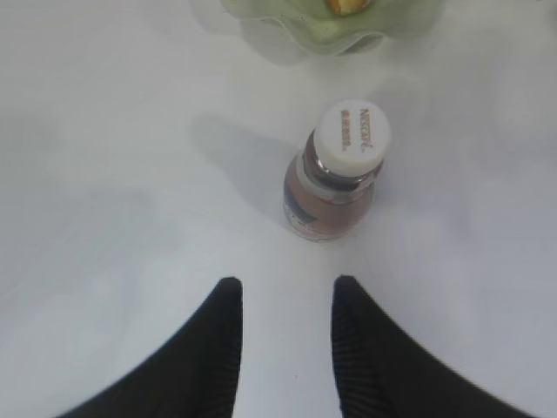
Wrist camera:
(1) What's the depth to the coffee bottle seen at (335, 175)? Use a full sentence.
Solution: From where the picture was taken, the coffee bottle seen at (335, 175) is about 194 millimeters away.
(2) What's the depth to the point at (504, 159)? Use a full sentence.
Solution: From where the picture was taken, the point at (504, 159) is about 347 millimeters away.
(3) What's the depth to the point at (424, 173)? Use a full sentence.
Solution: From where the picture was taken, the point at (424, 173) is about 346 millimeters away.
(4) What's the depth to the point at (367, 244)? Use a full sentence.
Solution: From where the picture was taken, the point at (367, 244) is about 333 millimeters away.
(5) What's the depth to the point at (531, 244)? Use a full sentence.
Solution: From where the picture was taken, the point at (531, 244) is about 332 millimeters away.
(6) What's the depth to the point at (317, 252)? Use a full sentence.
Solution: From where the picture was taken, the point at (317, 252) is about 332 millimeters away.
